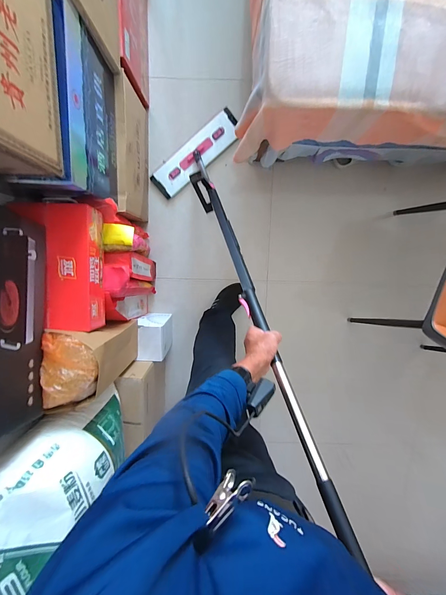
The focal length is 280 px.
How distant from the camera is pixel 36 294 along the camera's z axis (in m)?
0.699

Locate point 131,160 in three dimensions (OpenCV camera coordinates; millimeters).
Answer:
(-306, -457, 921)

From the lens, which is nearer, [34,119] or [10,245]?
[34,119]

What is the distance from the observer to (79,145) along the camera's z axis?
644 mm

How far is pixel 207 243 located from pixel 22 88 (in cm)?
80.3

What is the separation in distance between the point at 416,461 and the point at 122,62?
88.93 inches

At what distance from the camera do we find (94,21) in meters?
0.669

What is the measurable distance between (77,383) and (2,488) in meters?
0.241

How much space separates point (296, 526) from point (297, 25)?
2.999 ft

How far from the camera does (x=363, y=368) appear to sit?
1688mm

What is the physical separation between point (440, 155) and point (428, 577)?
1981mm

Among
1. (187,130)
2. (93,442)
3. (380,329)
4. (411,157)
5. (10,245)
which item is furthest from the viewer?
(187,130)

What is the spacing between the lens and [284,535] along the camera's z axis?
218mm

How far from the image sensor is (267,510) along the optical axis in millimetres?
235

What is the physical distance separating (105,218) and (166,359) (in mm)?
690

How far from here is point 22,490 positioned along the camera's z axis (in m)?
0.609

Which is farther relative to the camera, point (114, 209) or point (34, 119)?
point (114, 209)

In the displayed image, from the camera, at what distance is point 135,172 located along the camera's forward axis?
957mm

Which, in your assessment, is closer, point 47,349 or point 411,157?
point 47,349

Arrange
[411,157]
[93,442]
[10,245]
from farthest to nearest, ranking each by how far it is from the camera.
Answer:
[411,157] → [93,442] → [10,245]

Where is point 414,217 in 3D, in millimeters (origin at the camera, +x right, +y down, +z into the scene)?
(836, -347, 1200)

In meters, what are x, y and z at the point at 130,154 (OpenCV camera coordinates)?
(-0.306, -0.473, 0.910)

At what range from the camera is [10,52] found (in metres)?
0.448
